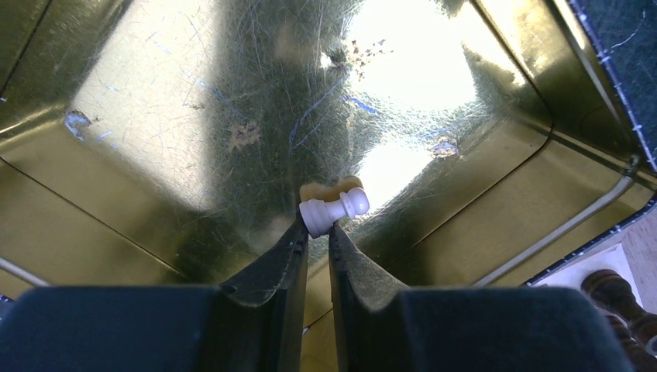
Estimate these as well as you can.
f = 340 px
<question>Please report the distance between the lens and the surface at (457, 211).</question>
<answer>It's roughly 15.3cm from the lens.</answer>
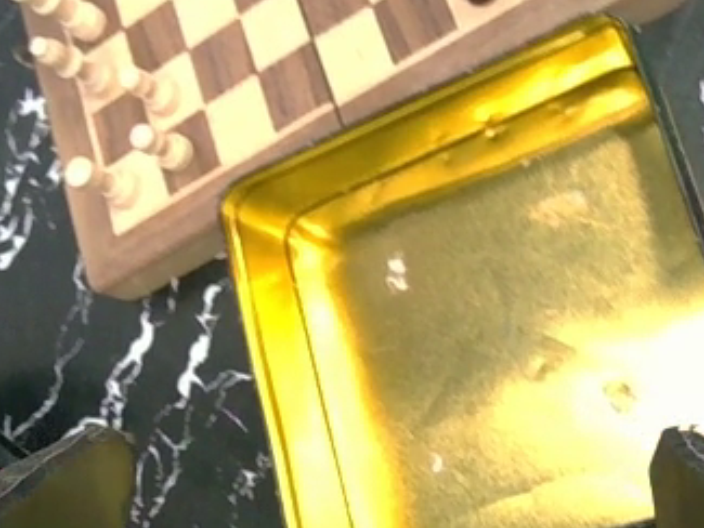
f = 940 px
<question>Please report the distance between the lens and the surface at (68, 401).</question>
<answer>It's roughly 46.7cm from the lens.</answer>
